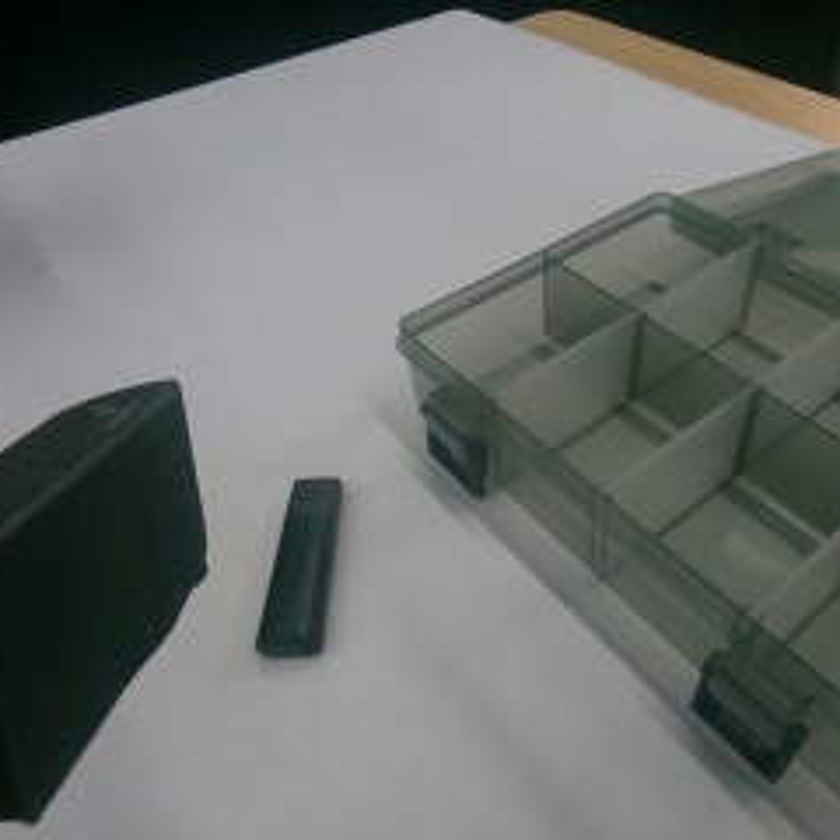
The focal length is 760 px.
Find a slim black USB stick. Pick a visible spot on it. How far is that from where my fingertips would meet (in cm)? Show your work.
Where the fingertips would meet: pixel (580, 463), depth: about 11.2 cm
Slim black USB stick: pixel (292, 628), depth: about 21.1 cm
Forward = object depth - fingertip depth = 21.1 - 11.2 = 9.9 cm
Right of the fingertips: about -7.2 cm
Down from the fingertips: about 5.1 cm
Distance = sqrt(forward^2 + right^2 + down^2) = sqrt(9.9^2 + (-7.2)^2 + 5.1^2) = 13.3 cm
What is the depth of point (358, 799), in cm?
18.6
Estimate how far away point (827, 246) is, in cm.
33.7
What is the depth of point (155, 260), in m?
0.359
